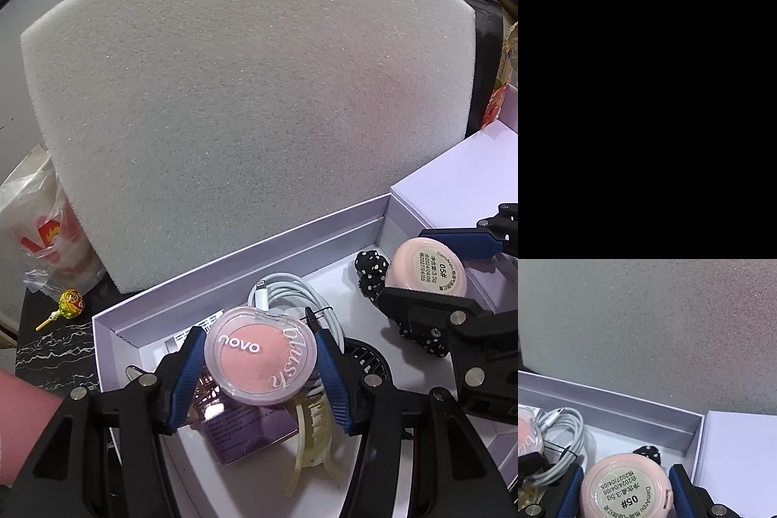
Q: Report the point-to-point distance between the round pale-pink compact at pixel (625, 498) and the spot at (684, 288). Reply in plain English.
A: Somewhere around 11.8 cm.
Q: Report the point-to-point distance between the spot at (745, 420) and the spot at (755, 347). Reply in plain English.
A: Somewhere around 4.6 cm.
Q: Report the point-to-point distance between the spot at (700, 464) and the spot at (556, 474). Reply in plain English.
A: Somewhere around 9.9 cm.
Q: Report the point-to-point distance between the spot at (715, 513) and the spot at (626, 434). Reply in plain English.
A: Somewhere around 12.2 cm.
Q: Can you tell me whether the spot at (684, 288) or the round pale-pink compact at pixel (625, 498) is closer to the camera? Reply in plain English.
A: That's the round pale-pink compact at pixel (625, 498).
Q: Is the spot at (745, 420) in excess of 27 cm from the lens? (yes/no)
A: no
